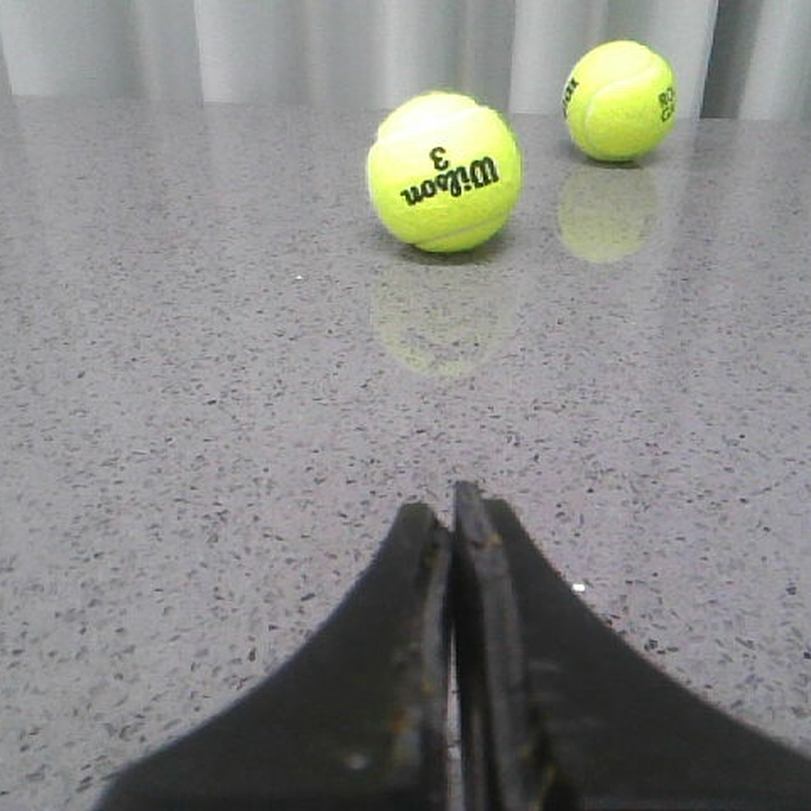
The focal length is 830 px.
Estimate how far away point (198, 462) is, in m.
0.236
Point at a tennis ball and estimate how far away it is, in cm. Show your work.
Pixel: (445, 164)
Edge pixels: (444, 93), (444, 250)
Apparent size = 250 − 93 = 157 px
Actual size ≈ 6.7 cm
Depth = focal length × actual size / apparent size = 830 × 6.7 / 157 = 35.4 cm
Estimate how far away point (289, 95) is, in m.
0.648
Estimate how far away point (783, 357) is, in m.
0.297
